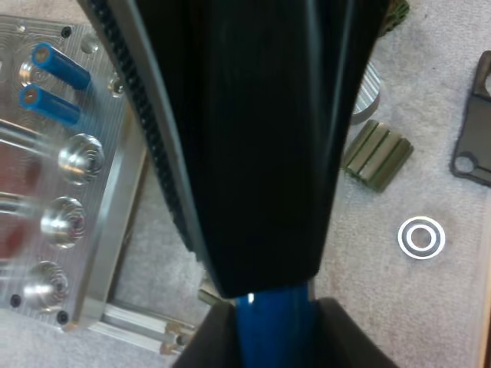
[request] Compute the depth of the blue cylinder near [48, 59] in camera coordinates.
[reply] It's 329 millimeters away.
[request] For my lab report, what is the width of the blue cylinder near [48, 59]?
[reply] About 17 millimeters, judging by the image.
